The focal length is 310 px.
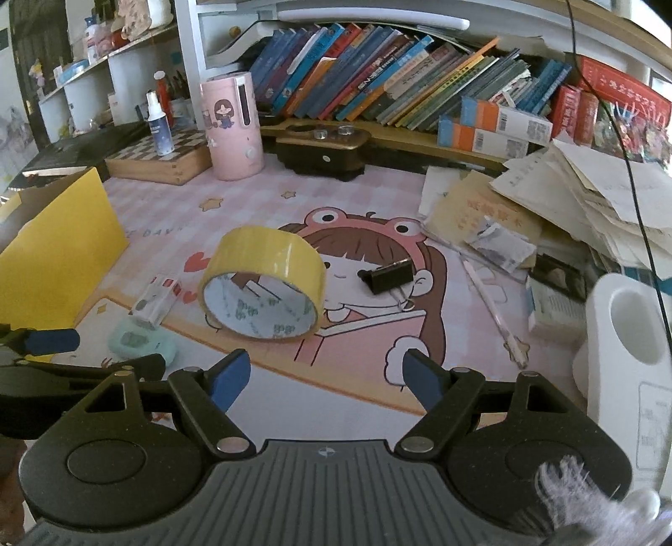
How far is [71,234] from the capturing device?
254 mm

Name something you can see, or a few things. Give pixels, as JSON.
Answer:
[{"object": "yellow tape roll", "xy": [263, 284]}]

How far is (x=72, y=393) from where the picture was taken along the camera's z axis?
0.093 meters

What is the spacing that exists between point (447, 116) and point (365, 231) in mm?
269

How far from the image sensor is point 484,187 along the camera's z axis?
1.231 feet

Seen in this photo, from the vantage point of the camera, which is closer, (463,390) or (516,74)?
(463,390)

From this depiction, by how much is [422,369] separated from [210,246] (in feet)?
0.947

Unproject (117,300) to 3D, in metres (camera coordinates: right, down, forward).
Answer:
(-0.219, 0.023, 0.282)

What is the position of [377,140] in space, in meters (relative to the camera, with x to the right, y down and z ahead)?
(0.084, -0.217, 0.454)

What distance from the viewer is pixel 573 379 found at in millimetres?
187

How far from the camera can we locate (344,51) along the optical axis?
0.434 metres

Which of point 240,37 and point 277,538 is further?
point 240,37

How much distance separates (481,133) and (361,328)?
13.99 inches

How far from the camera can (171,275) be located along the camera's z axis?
305 millimetres

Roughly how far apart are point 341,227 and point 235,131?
221mm

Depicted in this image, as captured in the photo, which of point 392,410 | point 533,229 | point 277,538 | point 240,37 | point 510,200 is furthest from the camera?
point 240,37

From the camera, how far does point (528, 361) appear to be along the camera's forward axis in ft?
0.678

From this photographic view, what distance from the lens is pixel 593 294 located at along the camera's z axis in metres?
0.163
